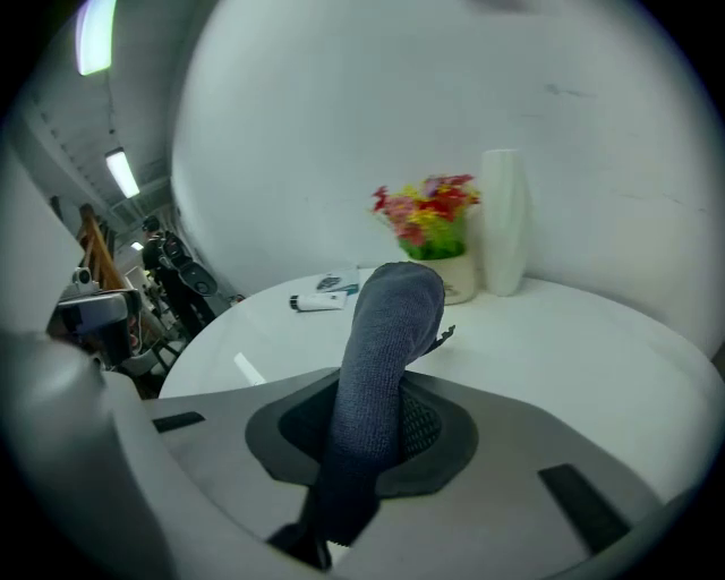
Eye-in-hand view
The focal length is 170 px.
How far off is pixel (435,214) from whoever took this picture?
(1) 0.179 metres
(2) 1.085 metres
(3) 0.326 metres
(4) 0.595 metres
1
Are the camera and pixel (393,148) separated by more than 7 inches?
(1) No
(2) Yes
2
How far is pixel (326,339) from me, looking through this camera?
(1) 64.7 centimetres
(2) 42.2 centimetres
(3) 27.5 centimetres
3
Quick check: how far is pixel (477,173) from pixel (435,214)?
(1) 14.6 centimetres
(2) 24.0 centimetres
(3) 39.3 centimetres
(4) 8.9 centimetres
1
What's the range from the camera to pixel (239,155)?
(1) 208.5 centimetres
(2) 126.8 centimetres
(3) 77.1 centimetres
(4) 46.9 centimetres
4
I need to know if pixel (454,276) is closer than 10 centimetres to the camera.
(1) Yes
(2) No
2
